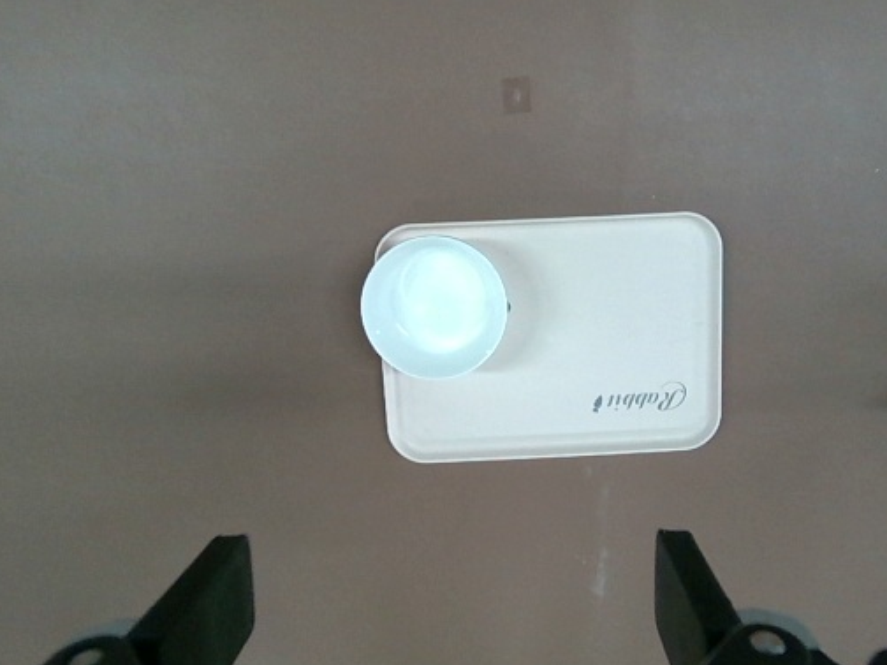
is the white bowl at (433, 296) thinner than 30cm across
yes
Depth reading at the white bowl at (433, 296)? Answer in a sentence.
The distance between the lens and the white bowl at (433, 296) is 59.3cm.
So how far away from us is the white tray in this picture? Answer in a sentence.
As far as I can tell, the white tray is 62.3cm from the camera.
